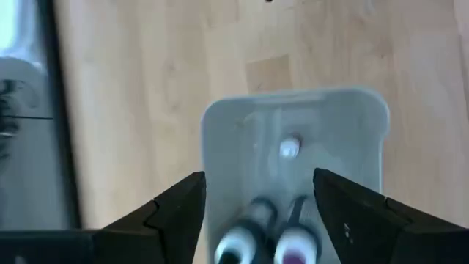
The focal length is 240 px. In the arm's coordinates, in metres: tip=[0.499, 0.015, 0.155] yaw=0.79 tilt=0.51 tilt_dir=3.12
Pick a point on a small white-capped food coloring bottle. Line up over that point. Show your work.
Small white-capped food coloring bottle: at (290, 149)
Where the gripper would land: (297, 155)
Offset right in the image ≈ -0.006 m
Offset up in the image ≈ 0.007 m
Image right, in the arm's axes = (cos(yaw), sin(yaw)) = (cos(0.79), sin(0.79)) = (0.704, 0.710)
Image up, in the arm's axes = (-sin(yaw), cos(yaw)) = (-0.710, 0.704)
Move = offset right * image right + offset up * image up = -0.006 * (0.704, 0.710) + 0.007 * (-0.710, 0.704) = (-0.009, 0.001) m
Target = tip + move = (0.499, 0.015) + (-0.009, 0.001) = (0.490, 0.016) m
Distance to move = sqrt((-0.009)^2 + 0.001^2) = 0.009 m
Lined up already (within 0.02 m)? 0.009 < 0.02, so yes
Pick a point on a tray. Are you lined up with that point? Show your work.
Tray: at (219, 147)
Where the gripper would land: (297, 155)
Offset right in the image ≈ -0.067 m
Offset up in the image ≈ 0.010 m
Image right, in the arm's axes = (cos(yaw), sin(yaw)) = (cos(0.79), sin(0.79)) = (0.704, 0.710)
Image up, in the arm's axes = (-sin(yaw), cos(yaw)) = (-0.710, 0.704)
Move = offset right * image right + offset up * image up = -0.067 * (0.704, 0.710) + 0.010 * (-0.710, 0.704) = (-0.054, -0.041) m
Target = tip + move = (0.499, 0.015) + (-0.054, -0.041) = (0.445, -0.026) m
Distance to move = sqrt((-0.054)^2 + (-0.041)^2) = 0.068 m
Lined up (within 0.02 m)? 0.068 >= 0.02, so no
